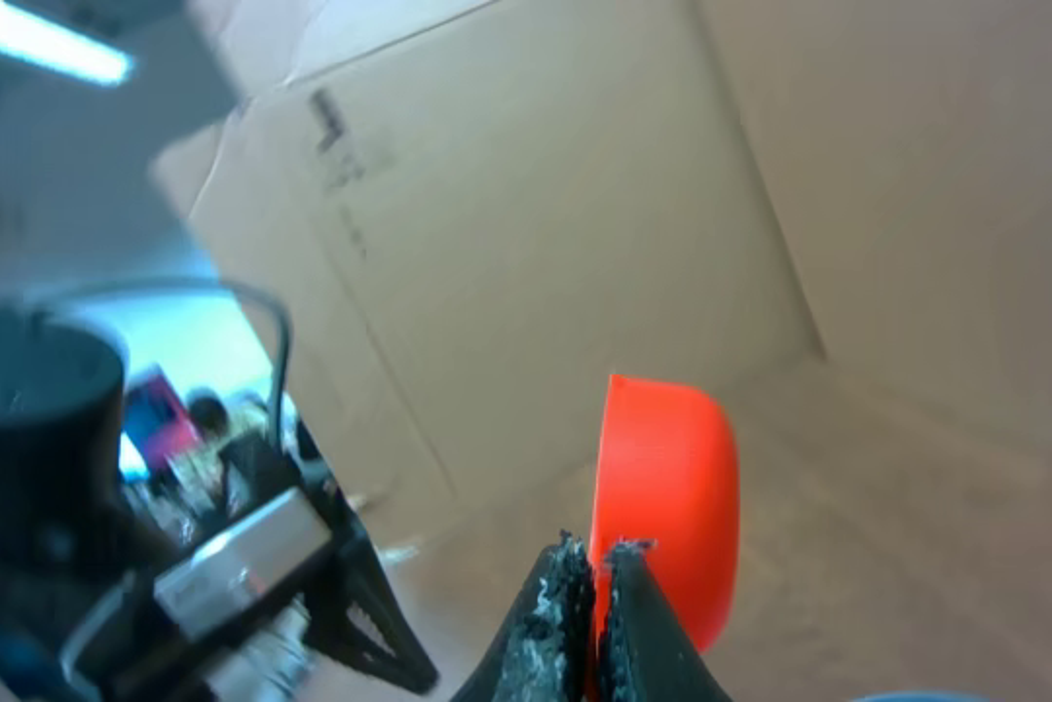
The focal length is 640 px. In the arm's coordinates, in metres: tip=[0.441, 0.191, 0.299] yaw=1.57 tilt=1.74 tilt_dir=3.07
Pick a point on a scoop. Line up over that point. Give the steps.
Scoop: pixel (673, 486)
Spot straight below the gripper: below the image
Gap right in the image ≈ 0.012 m
Gap up in the image ≈ 0.021 m
Image right, in the arm's axes = (cos(yaw), sin(yaw)) = (cos(1.57), sin(1.57)) = (0.001, 1.000)
Image up, in the arm's axes = (-sin(yaw), cos(yaw)) = (-1.000, 0.001)
Move = gap right × image right + gap up × image up = 0.012 × (0.001, 1.000) + 0.021 × (-1.000, 0.001) = (-0.021, 0.012) m
Goal = tip + move = (0.441, 0.191) + (-0.021, 0.012) = (0.420, 0.203) m
Length of the move = √((-0.021)² + 0.012²) = 0.024 m
Lined up to begin with (within 0.02 m)? 0.024 ≥ 0.02, so no
